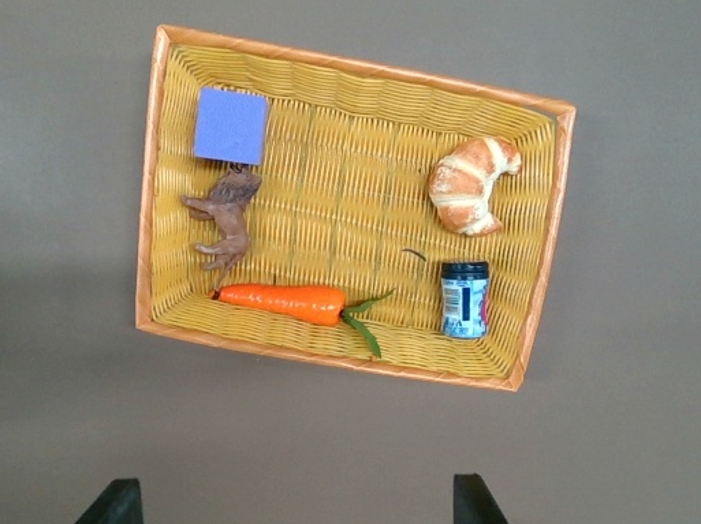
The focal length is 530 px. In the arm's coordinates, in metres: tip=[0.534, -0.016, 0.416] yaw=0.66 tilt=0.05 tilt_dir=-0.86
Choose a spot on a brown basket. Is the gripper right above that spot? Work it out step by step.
Brown basket: pixel (357, 133)
Going straight down, the gripper lands at: (320, 283)
Gap right in the image ≈ 0.040 m
Gap up in the image ≈ 0.156 m
Image right, in the arm's axes = (cos(yaw), sin(yaw)) = (cos(0.66), sin(0.66)) = (0.790, 0.613)
Image up, in the arm's axes = (-sin(yaw), cos(yaw)) = (-0.613, 0.790)
Move = gap right · image right + gap up · image up = 0.040 · (0.790, 0.613) + 0.156 · (-0.613, 0.790) = (-0.064, 0.148) m
New position = tip + move = (0.534, -0.016) + (-0.064, 0.148) = (0.470, 0.132) m
Distance to move = √((-0.064)² + 0.148²) = 0.161 m
Lined up (within 0.02 m)? 0.161 ≥ 0.02, so no
